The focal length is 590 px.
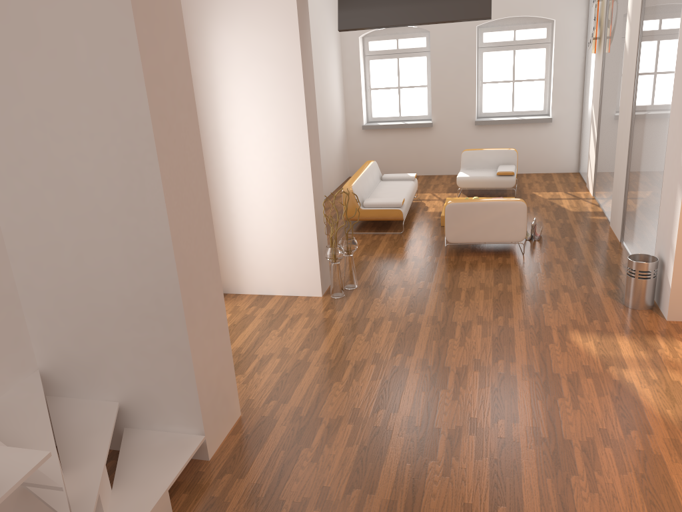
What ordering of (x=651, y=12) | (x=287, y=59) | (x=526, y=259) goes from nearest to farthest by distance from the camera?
1. (x=287, y=59)
2. (x=651, y=12)
3. (x=526, y=259)

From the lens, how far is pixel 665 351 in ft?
15.1

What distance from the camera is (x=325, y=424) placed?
3.99m

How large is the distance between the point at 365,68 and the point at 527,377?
8348 mm

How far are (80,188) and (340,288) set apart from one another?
124 inches

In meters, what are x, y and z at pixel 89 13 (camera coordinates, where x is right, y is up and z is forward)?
(-1.24, 1.20, 2.91)

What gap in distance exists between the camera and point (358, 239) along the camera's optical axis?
25.7 feet

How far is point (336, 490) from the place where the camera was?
3.38 meters

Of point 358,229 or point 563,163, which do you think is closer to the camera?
point 358,229

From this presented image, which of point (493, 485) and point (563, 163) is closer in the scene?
point (493, 485)

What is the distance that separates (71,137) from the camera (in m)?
3.18

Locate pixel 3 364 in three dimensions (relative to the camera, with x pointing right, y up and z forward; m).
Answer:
(-2.02, -0.65, 3.54)

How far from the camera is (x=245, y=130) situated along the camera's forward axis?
5.68m

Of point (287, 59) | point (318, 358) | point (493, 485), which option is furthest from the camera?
point (287, 59)

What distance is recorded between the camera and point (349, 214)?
8002mm

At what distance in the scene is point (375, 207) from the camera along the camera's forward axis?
7.95 meters

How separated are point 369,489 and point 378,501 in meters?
0.11

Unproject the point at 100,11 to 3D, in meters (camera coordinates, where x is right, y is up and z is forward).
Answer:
(-1.18, 1.20, 2.90)

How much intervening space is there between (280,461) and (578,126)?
8.93 m

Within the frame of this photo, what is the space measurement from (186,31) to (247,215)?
1.82 m

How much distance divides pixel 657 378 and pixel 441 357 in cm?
154

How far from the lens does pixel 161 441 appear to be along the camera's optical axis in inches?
143

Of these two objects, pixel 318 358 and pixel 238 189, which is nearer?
pixel 318 358
